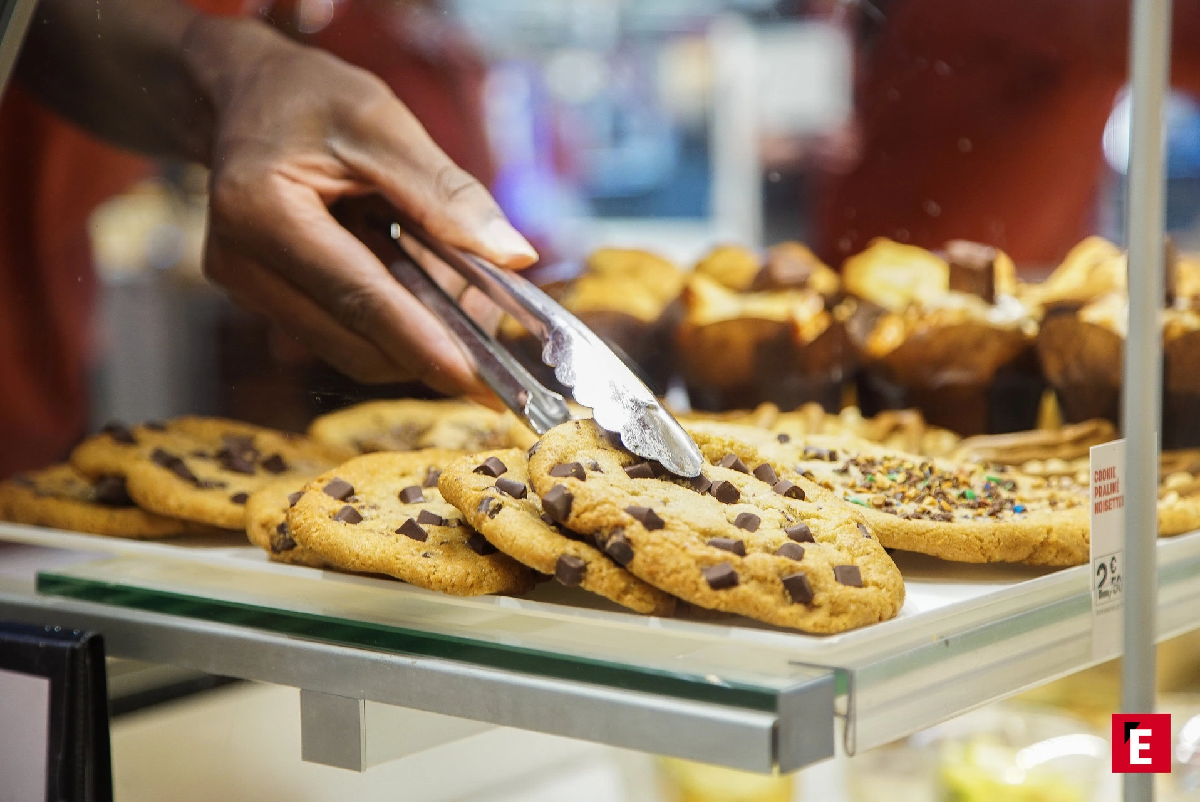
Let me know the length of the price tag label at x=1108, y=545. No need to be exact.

roughly 6 cm

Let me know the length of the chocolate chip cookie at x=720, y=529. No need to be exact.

roughly 10 cm

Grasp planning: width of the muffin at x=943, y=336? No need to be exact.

roughly 9 cm

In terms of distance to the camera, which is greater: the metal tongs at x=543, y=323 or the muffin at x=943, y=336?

the muffin

